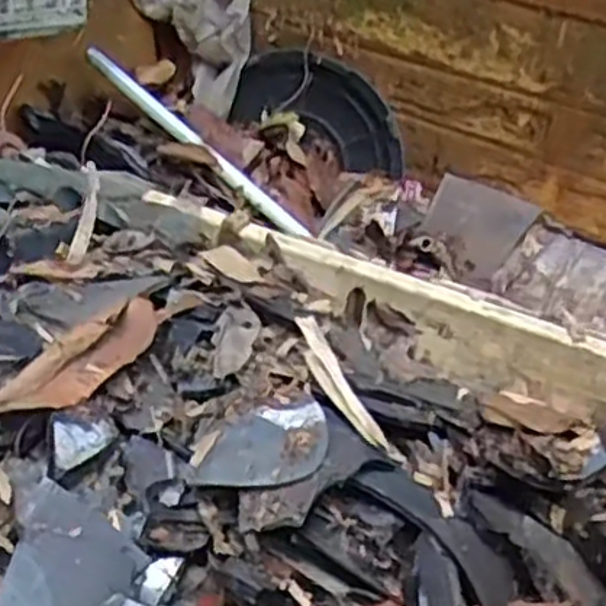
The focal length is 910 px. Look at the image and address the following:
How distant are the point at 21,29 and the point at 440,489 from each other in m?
0.764

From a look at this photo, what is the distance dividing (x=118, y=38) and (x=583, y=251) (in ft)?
2.680

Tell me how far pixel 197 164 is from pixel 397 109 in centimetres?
33.5

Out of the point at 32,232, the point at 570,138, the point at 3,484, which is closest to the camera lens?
the point at 3,484

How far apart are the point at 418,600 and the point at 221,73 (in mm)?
1105

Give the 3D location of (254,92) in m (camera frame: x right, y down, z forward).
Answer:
(-0.082, -0.353, 1.534)

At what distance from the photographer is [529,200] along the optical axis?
1439mm

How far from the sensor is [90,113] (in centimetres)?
143.4

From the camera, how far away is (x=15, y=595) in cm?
50.2

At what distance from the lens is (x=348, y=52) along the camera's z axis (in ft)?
4.782

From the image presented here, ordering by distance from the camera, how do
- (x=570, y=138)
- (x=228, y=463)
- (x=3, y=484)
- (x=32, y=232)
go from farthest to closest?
1. (x=570, y=138)
2. (x=32, y=232)
3. (x=228, y=463)
4. (x=3, y=484)

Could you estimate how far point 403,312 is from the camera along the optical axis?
2.465 ft

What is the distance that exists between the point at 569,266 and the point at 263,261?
778mm

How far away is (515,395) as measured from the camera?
0.735 m

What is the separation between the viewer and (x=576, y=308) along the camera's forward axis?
139.5cm

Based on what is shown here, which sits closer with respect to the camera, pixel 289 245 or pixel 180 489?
pixel 180 489

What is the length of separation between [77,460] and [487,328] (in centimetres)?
34.0

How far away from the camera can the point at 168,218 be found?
78.0 cm

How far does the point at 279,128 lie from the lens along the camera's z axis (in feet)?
4.864

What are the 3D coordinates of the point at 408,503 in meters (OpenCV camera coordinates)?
(0.076, 0.146, 0.661)

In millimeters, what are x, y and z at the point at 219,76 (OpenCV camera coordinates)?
(-138, -371, 1499)

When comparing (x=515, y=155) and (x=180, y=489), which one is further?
(x=515, y=155)

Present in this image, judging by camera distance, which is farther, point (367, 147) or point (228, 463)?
point (367, 147)
